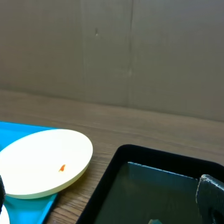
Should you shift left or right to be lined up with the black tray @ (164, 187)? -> Right
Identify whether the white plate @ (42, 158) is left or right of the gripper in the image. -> Left
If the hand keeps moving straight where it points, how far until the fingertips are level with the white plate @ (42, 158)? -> 24.4 centimeters
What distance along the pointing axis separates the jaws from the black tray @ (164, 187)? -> 17.7 centimeters
